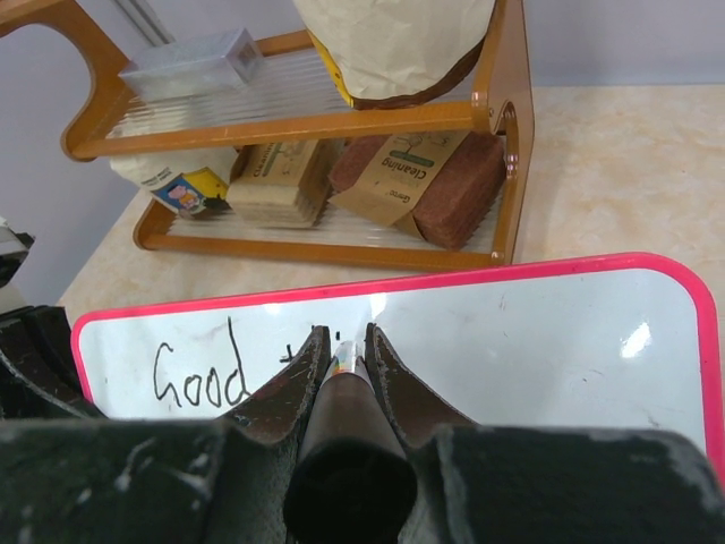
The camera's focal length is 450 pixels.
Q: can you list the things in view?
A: whiteboard, wooden rack, clear plastic box, wrapped packages, bags, gripper
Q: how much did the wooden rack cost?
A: i can't tell its price from a photo.
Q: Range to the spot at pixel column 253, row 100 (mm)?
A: It's roughly 426mm from the lens.
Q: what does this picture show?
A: a dark gripper is over a pink-edged whiteboard with handwriting on it, with a two-tier wooden rack of packaged items behind it on a beige surface.
